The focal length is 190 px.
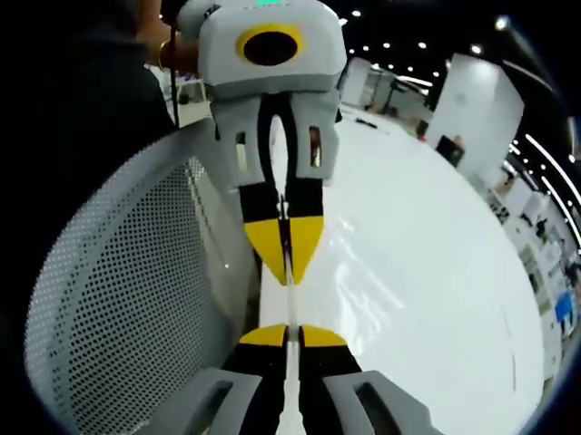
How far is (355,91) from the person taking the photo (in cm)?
412.7

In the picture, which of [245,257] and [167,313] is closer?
[167,313]

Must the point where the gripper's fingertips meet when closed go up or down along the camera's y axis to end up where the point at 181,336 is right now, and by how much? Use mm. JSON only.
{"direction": "down", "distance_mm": 37}

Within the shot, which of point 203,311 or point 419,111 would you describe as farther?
point 419,111

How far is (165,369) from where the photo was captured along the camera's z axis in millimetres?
105

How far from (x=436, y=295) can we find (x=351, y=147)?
1.697ft

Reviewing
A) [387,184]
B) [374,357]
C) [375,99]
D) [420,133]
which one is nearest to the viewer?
[374,357]

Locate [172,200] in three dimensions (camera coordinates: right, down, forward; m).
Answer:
(-0.108, -0.030, 0.149)

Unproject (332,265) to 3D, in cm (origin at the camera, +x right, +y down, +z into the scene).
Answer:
(5.5, 4.4, 25.1)

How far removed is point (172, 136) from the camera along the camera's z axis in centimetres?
13.3

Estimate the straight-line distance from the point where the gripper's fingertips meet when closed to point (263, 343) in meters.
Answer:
0.053

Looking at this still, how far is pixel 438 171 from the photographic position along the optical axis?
690mm

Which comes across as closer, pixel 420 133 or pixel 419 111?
pixel 420 133

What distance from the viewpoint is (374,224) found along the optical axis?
0.324 m

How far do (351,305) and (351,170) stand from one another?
349 mm

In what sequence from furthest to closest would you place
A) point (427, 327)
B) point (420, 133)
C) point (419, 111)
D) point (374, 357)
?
point (419, 111), point (420, 133), point (427, 327), point (374, 357)

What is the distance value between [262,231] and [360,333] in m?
0.166

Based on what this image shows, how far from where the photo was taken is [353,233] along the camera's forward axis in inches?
11.76

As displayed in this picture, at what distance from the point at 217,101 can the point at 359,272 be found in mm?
251

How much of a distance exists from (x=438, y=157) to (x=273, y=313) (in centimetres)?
143.0

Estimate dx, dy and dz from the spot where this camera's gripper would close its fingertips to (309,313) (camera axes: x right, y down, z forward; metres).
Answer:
(0.009, 0.034, 0.075)

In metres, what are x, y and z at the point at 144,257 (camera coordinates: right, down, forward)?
(-0.114, 0.019, 0.117)

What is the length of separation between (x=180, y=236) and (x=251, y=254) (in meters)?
0.107

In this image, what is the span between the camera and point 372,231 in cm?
31.1

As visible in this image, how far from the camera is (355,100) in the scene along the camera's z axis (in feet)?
14.149

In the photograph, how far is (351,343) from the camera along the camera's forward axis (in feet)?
0.599

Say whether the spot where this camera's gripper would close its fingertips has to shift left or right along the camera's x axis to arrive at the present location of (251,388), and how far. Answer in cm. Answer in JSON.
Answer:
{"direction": "left", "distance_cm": 2.4}
